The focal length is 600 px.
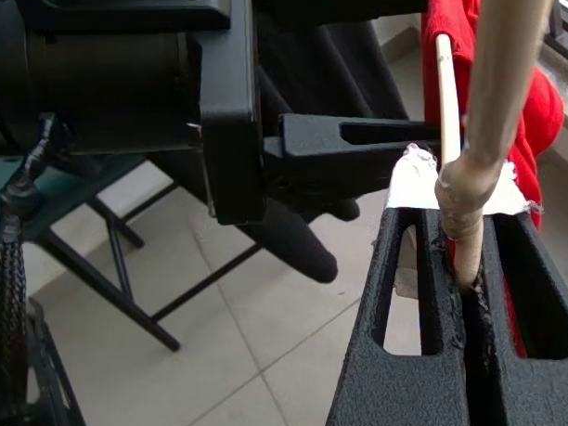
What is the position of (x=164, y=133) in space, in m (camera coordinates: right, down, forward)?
(-0.038, -0.027, 0.213)

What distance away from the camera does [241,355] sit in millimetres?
1481

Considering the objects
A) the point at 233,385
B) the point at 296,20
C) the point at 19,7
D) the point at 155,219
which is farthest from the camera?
the point at 155,219

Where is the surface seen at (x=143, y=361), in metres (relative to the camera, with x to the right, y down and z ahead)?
(-0.340, 0.375, 1.629)

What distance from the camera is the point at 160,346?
1627 mm

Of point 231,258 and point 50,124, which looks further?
point 231,258

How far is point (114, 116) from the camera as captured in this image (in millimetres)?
209

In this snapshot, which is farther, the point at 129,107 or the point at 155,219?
the point at 155,219

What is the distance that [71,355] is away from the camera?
5.837ft

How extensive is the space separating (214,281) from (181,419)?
32.2 centimetres

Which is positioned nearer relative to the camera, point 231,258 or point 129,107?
point 129,107

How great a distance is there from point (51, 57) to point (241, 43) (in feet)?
0.191

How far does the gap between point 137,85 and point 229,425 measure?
131.4 centimetres

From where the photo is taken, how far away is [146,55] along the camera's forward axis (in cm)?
19.7

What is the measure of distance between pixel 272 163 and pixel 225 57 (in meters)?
0.034

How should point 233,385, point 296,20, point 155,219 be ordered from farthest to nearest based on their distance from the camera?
point 155,219
point 233,385
point 296,20

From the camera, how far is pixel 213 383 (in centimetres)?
148.3

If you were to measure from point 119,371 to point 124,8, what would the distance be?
158.2cm

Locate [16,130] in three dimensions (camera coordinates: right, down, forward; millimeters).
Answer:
(-82, -26, 208)

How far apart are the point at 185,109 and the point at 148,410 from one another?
1458 millimetres

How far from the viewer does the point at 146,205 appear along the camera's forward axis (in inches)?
72.19

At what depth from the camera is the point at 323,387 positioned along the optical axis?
1.334 m

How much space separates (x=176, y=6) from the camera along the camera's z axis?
0.605ft
